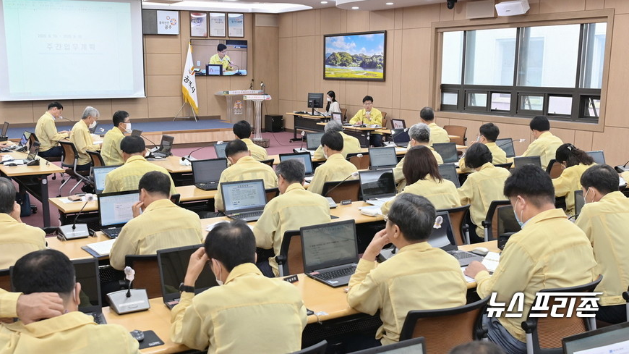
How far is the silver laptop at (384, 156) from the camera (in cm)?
705.9
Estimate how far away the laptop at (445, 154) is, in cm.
746.5
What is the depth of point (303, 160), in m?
6.641
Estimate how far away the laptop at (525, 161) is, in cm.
641.0
